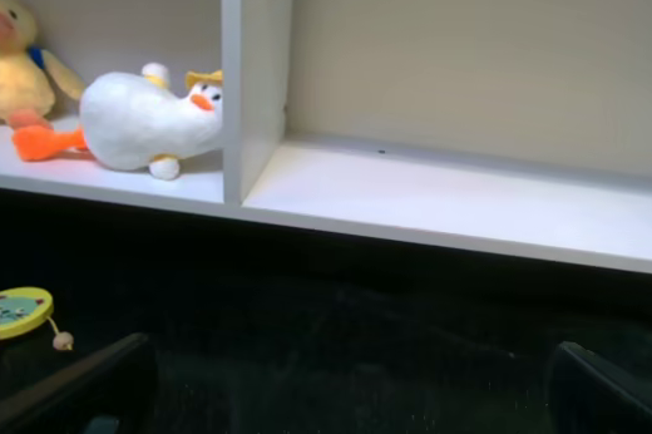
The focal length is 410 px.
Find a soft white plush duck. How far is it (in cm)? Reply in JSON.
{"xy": [147, 128], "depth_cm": 30.6}
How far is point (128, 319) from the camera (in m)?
0.312
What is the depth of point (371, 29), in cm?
43.1
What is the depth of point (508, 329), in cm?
35.4
